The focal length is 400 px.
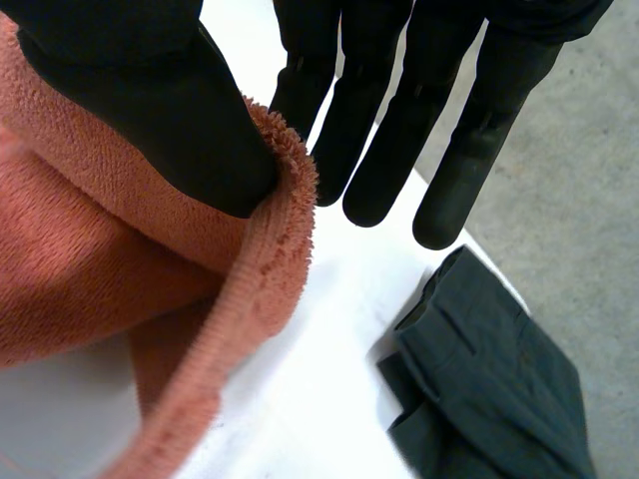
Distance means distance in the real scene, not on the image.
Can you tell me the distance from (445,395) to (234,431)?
155mm

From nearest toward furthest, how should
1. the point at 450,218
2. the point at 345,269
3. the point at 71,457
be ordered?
the point at 450,218 < the point at 71,457 < the point at 345,269

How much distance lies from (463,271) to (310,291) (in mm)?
152

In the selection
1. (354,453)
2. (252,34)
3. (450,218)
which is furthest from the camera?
(252,34)

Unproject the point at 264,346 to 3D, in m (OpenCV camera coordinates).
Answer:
(-0.036, 0.077, 0.274)

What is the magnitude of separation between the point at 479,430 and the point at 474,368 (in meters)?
0.043

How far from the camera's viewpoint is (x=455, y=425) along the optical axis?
0.290 metres

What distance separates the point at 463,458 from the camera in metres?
0.286

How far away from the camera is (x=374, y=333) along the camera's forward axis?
0.361 m

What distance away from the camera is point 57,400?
182 mm

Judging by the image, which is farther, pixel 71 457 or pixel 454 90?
pixel 454 90

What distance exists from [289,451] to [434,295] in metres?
0.165

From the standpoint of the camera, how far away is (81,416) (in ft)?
0.605

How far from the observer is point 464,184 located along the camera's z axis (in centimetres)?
11.8

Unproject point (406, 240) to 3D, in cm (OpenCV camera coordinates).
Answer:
(11.7, 0.6, 50.8)

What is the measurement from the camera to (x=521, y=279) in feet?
2.269

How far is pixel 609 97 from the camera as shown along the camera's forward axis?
54.6 centimetres

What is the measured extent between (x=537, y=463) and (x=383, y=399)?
0.373 feet

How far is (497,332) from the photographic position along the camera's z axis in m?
0.348

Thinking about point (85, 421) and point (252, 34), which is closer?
point (85, 421)

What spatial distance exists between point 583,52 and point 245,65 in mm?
465

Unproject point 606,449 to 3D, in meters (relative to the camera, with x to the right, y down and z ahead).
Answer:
(0.547, 0.402, 0.735)

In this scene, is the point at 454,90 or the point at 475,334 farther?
the point at 454,90
